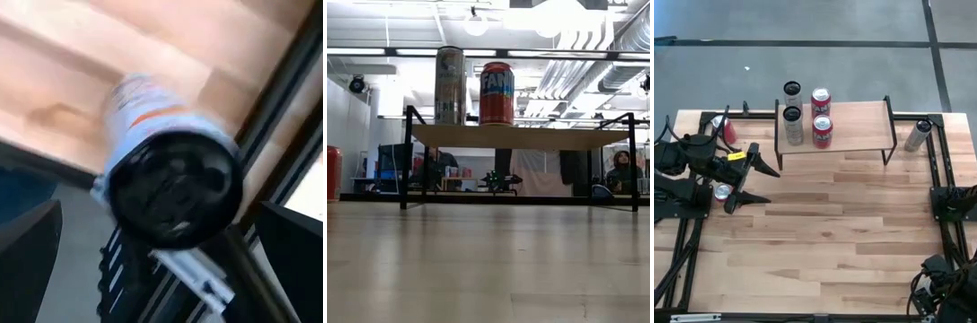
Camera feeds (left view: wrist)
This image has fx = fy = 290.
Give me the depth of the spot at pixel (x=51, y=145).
25.8 centimeters
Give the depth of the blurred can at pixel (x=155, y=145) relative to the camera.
11.4 centimeters
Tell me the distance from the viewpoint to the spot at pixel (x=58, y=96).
24.2 centimeters
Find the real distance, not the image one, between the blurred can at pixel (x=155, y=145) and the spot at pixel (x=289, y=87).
18.7 centimeters
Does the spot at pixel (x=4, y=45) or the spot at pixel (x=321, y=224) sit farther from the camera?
the spot at pixel (x=4, y=45)
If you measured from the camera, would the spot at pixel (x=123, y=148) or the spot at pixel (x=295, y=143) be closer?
the spot at pixel (x=123, y=148)
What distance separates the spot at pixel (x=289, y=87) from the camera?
25.4 centimeters
